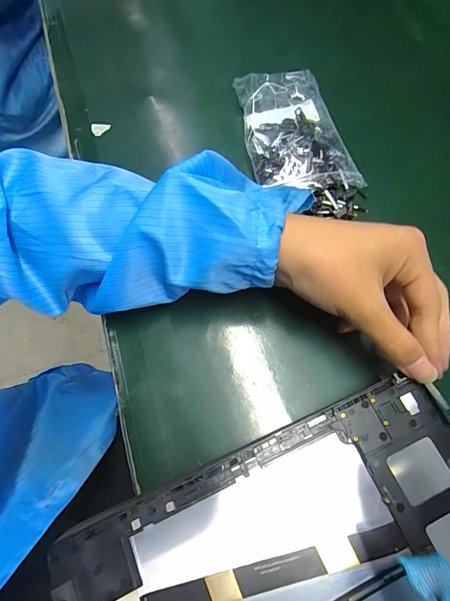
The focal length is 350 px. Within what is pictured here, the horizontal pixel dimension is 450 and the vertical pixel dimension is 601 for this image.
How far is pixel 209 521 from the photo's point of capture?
0.196 m

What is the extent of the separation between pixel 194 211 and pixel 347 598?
0.226 meters

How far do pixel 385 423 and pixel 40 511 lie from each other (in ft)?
0.824

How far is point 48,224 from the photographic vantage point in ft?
0.751

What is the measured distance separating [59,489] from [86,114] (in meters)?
0.344

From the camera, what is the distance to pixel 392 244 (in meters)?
0.203

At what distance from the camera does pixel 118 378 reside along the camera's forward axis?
251 millimetres

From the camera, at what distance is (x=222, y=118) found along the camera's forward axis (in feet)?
1.139

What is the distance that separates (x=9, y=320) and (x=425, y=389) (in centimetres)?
109.9

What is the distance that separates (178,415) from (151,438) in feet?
0.076

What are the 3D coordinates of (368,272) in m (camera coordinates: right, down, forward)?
(0.083, -0.016, 0.201)

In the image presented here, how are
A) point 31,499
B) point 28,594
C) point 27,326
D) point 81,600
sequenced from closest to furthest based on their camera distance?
point 81,600
point 28,594
point 31,499
point 27,326

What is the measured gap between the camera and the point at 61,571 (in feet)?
0.607

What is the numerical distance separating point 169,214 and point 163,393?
124 mm

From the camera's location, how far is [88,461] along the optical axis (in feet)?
1.024

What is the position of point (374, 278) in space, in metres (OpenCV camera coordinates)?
(0.087, -0.013, 0.202)

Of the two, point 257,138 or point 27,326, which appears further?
point 27,326

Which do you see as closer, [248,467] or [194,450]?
[248,467]

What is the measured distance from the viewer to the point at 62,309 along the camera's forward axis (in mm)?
268

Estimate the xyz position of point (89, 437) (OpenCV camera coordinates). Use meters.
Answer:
(-0.132, 0.134, 0.339)

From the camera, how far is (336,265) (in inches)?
7.87

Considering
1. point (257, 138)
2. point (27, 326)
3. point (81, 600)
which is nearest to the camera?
point (81, 600)
